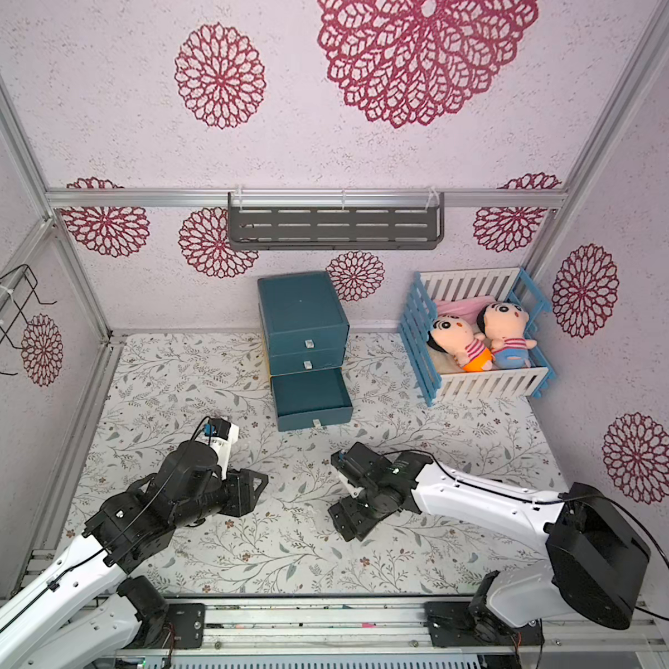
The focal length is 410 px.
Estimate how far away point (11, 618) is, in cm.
43.3
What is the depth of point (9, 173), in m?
0.859
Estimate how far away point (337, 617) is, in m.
0.770
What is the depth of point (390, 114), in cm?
83.5
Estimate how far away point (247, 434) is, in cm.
102.3
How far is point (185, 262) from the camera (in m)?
1.107
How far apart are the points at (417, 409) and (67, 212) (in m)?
0.988
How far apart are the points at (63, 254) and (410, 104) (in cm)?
86.1
